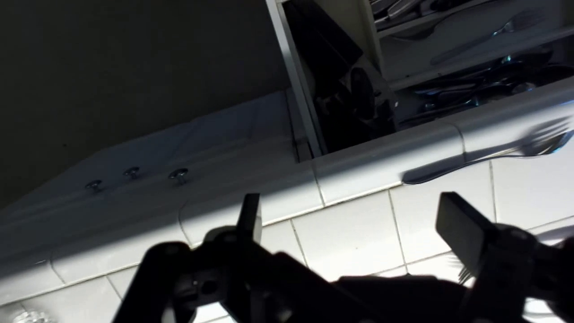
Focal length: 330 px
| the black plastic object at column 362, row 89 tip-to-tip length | 74mm |
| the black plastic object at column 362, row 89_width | 32mm |
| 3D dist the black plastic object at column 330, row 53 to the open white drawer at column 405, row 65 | 111mm |
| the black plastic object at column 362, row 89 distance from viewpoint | 478mm |
